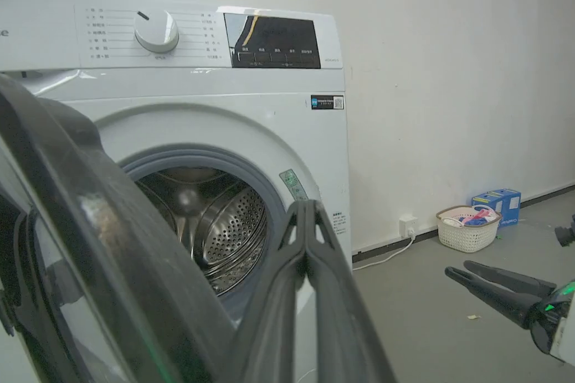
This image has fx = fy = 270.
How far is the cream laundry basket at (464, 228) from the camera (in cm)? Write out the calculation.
Real size ≈ 28.7 cm
Edge pixels: (438, 230), (497, 227)
Apparent size = √((497 − 438)² + (230 − 227)²) = 59 px
Depth = focal length × real size / apparent size = 270 × 28.7 / 59 = 131.3 cm
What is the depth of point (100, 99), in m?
0.343
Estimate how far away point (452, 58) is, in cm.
127.9
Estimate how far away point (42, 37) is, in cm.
31.3
